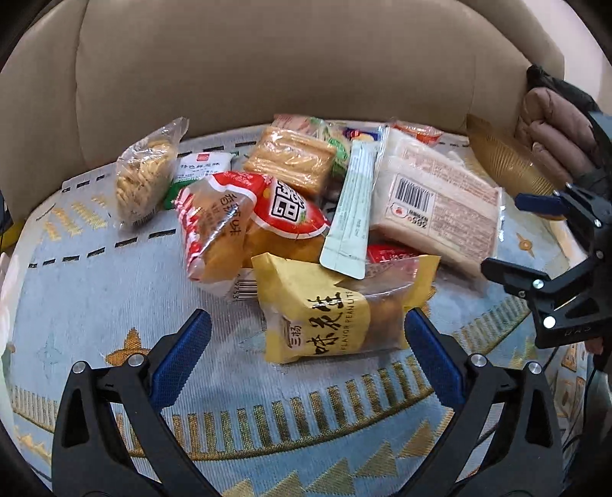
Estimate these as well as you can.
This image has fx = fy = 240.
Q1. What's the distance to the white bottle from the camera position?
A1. There isn't a white bottle in this view.

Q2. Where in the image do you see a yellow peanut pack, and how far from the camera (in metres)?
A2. x=317, y=306, 0.112 m

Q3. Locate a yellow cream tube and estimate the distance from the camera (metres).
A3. No yellow cream tube in view, so I can't say.

